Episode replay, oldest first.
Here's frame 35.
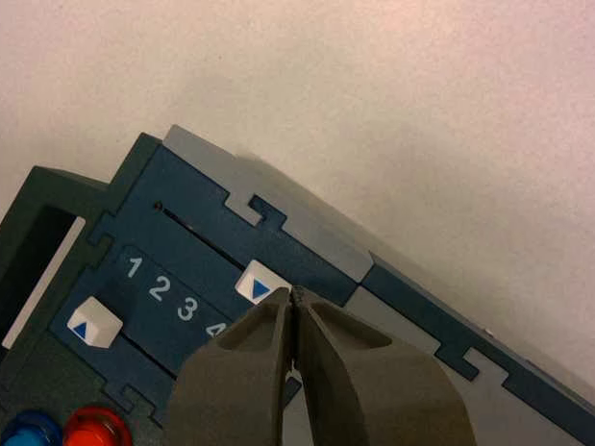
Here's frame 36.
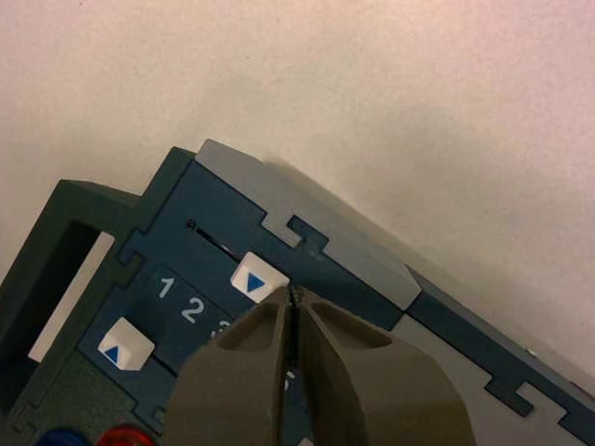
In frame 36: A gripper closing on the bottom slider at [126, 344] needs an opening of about 2 centimeters.
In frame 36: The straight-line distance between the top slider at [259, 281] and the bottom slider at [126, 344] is 6 centimeters.
